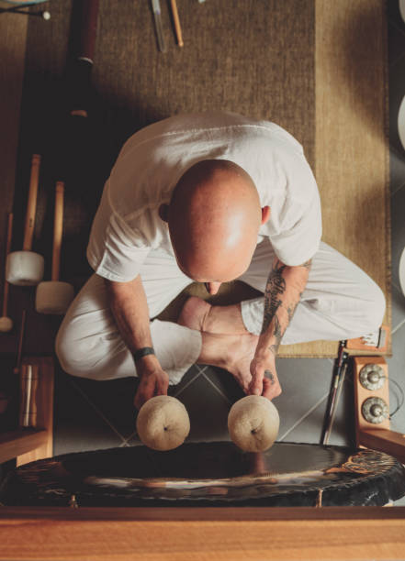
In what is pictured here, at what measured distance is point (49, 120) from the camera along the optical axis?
5.41 ft

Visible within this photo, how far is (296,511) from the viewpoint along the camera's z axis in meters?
0.57

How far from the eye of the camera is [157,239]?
105cm

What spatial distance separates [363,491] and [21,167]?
59.8 inches

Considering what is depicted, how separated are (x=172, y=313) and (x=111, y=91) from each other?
86 centimetres

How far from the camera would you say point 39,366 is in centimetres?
149

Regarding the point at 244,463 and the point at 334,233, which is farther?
the point at 334,233

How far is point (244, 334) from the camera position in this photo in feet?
4.76

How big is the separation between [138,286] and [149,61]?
0.94 meters

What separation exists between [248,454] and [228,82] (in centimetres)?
128

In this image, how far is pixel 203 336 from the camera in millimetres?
1435

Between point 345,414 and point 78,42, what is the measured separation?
5.32ft

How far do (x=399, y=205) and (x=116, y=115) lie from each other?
1.10 m

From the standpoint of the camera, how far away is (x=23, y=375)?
144 centimetres

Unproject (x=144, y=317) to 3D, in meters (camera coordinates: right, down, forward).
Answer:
(-0.16, 0.10, 1.21)

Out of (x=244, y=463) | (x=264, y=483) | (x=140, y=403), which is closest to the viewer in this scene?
(x=264, y=483)

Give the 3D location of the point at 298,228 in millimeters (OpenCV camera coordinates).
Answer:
(220, -120, 1016)

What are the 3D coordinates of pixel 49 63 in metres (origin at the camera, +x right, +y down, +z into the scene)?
(-0.58, -0.82, 1.66)

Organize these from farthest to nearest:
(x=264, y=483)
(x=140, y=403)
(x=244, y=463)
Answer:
(x=140, y=403)
(x=244, y=463)
(x=264, y=483)

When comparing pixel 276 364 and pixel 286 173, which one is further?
pixel 276 364

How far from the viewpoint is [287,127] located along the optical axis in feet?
5.24

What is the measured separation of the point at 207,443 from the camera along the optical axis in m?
1.11

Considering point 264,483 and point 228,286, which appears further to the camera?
point 228,286
